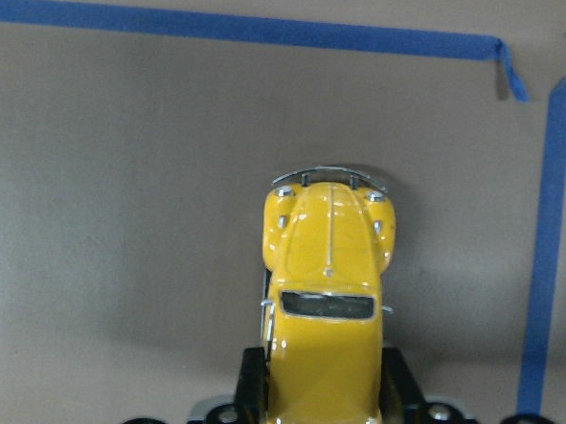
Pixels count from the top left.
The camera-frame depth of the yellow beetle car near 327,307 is 5in.
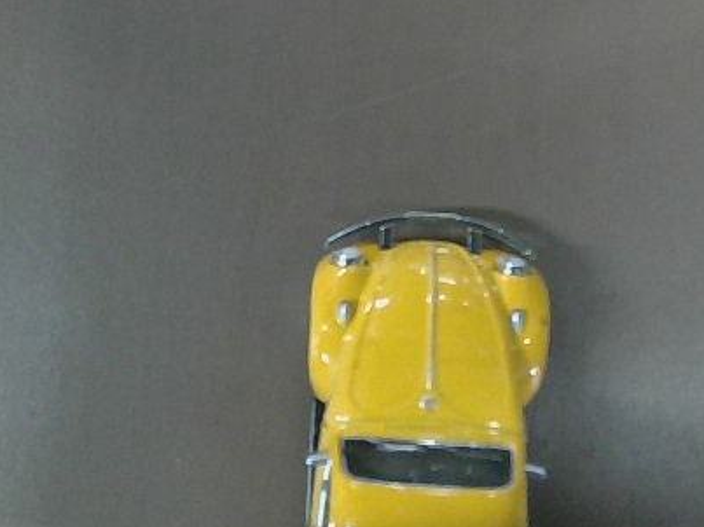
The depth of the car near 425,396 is 6in.
